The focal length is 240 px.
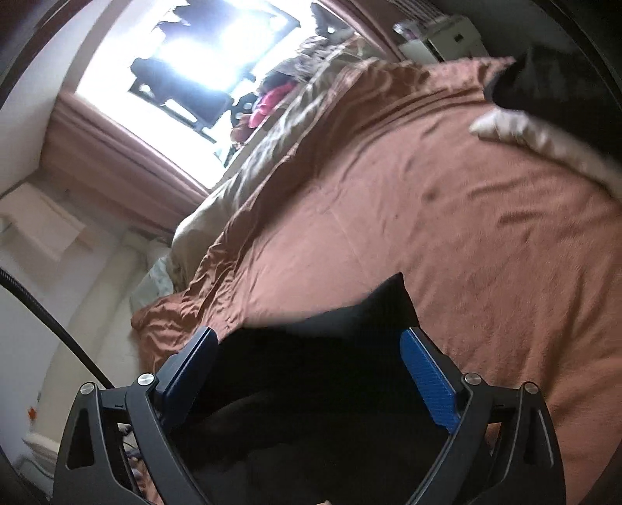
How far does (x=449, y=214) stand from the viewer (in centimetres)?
35.2

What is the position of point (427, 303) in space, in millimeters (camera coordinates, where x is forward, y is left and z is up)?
(311, -167, -59)

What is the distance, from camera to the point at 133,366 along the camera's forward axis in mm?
1048

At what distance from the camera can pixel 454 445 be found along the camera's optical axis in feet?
0.138

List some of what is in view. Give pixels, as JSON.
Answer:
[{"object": "pale pillow", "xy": [537, 144]}, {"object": "sheet", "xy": [428, 233]}, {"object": "black garment", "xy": [331, 361]}]

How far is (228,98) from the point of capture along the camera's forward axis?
1618 millimetres

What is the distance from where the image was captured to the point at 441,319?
0.915ft

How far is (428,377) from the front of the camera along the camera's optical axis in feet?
0.270

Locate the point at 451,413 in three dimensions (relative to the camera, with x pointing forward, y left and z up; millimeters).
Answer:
(59, -48, -51)

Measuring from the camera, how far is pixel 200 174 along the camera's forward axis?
5.366ft

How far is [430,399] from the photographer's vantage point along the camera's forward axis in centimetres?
7.7
